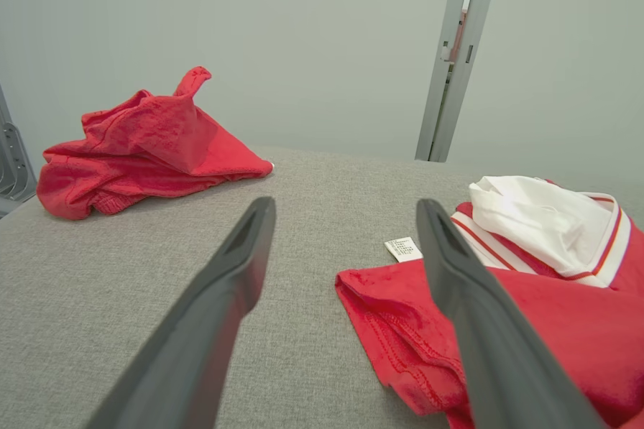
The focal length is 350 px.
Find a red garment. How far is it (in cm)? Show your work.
Position in the image: (141, 148)
Edges: (133, 95), (158, 196)
Apparent size = sqrt((158 - 133)^2 + (196 - 95)^2) = 104 px
Physical size ≈ 10.1 cm
Depth = focal length * physical size / apparent size = 350 * 10.1 / 104 = 34.0 cm
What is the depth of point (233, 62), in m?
0.734
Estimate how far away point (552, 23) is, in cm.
66.9
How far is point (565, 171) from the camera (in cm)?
81.1
